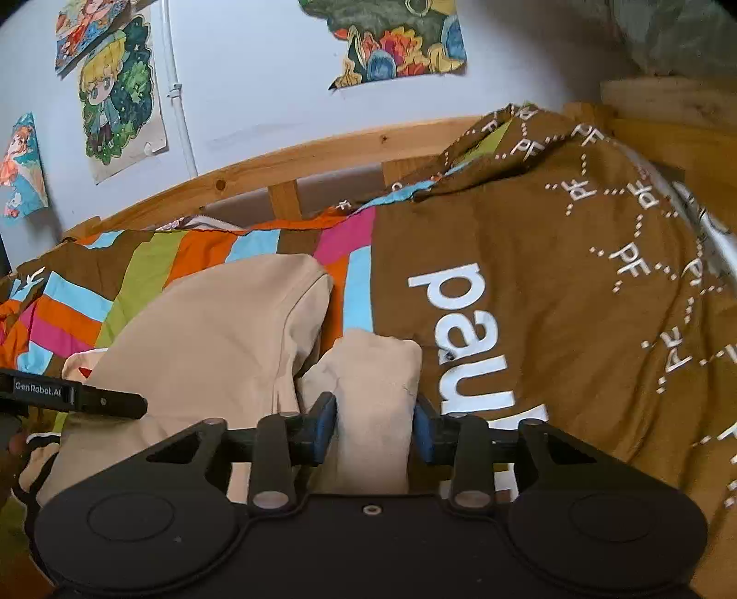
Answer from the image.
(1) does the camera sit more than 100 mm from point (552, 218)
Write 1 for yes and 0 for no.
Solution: 1
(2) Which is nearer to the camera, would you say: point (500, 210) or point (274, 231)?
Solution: point (500, 210)
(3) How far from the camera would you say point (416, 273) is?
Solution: 339 mm
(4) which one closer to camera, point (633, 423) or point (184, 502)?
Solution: point (184, 502)
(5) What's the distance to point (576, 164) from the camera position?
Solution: 289 mm
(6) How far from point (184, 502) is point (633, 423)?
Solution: 213 mm
